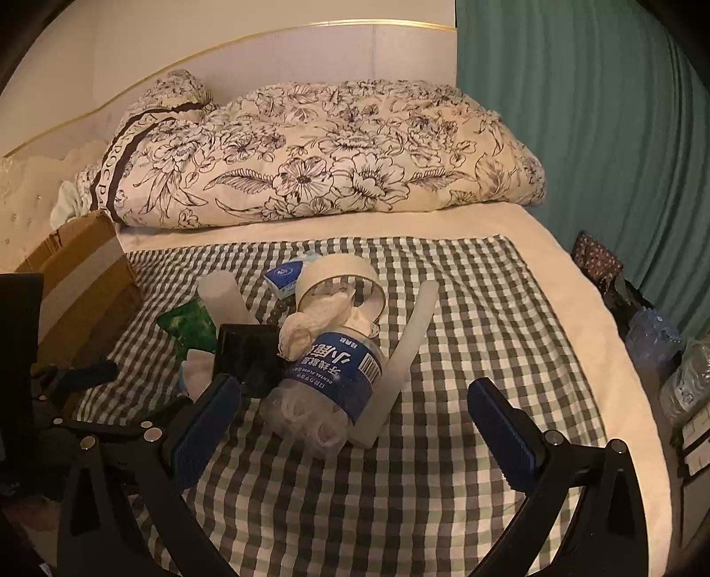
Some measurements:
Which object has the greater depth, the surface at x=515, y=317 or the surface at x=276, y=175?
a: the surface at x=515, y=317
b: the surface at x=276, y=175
b
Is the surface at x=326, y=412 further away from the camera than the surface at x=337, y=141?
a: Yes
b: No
b
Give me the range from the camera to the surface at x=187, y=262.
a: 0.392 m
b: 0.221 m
a
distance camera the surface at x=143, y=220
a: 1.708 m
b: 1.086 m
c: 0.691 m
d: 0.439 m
d
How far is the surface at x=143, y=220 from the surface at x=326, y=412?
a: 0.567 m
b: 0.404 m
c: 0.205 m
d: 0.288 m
a
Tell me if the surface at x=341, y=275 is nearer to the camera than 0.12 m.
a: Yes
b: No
b
